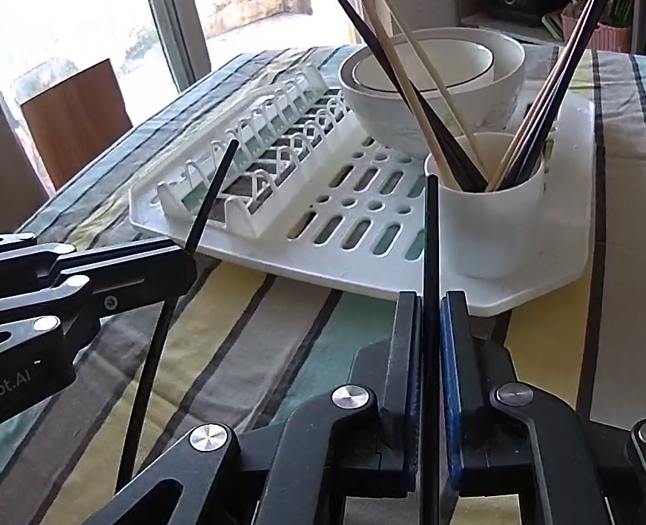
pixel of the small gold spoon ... not found
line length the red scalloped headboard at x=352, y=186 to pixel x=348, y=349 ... not found
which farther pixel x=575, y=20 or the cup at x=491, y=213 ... pixel x=575, y=20
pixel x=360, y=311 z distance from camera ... 10.8in
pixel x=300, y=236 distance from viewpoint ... 12.9in
